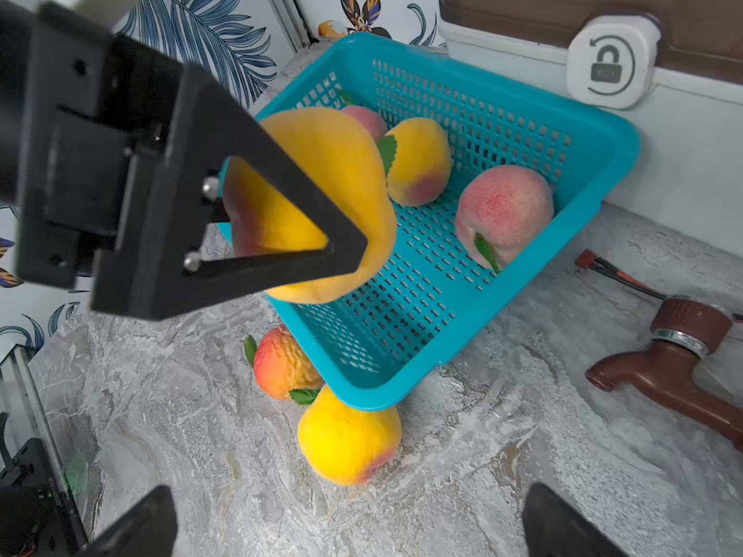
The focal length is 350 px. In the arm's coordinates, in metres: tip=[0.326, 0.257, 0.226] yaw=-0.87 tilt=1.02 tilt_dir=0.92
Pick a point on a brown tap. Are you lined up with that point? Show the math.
Brown tap: at (683, 378)
Where the gripper would land if it went straight down: (447, 518)
Gap right in the picture ~ 0.167 m
Gap up in the picture ~ 0.077 m
Picture right, in the arm's axes = (cos(yaw), sin(yaw)) = (cos(-0.87), sin(-0.87)) = (0.645, -0.764)
Picture up, in the arm's axes = (-sin(yaw), cos(yaw)) = (0.764, 0.645)
Move = gap right * picture right + gap up * picture up = 0.167 * (0.645, -0.764) + 0.077 * (0.764, 0.645) = (0.167, -0.078) m
New position = tip + move = (0.326, 0.257) + (0.167, -0.078) = (0.493, 0.179) m
Distance to move = sqrt(0.167**2 + (-0.078)**2) = 0.184 m
Lined up (within 0.02 m)? 0.184 >= 0.02, so no
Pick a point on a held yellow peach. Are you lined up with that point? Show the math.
Held yellow peach: at (328, 160)
Where the gripper would land if it went straight down: (447, 518)
Gap right in the picture ~ -0.009 m
Gap up in the picture ~ 0.118 m
Picture right, in the arm's axes = (cos(yaw), sin(yaw)) = (cos(-0.87), sin(-0.87)) = (0.645, -0.764)
Picture up, in the arm's axes = (-sin(yaw), cos(yaw)) = (0.764, 0.645)
Move = gap right * picture right + gap up * picture up = -0.009 * (0.645, -0.764) + 0.118 * (0.764, 0.645) = (0.084, 0.083) m
New position = tip + move = (0.326, 0.257) + (0.084, 0.083) = (0.410, 0.340) m
Distance to move = sqrt(0.084**2 + 0.083**2) = 0.118 m
Lined up (within 0.02 m)? 0.118 >= 0.02, so no
